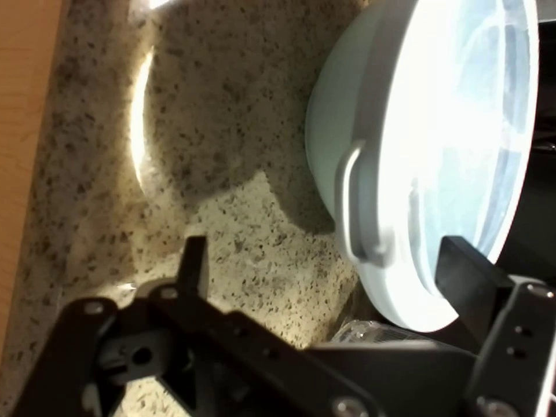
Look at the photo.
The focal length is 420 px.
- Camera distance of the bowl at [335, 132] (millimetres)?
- ~196 millimetres.
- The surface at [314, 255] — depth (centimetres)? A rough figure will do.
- ~28 centimetres.
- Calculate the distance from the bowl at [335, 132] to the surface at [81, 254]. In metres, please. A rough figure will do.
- ~0.12 metres.
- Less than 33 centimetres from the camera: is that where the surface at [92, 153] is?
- Yes.
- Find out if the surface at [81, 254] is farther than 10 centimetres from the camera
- Yes.
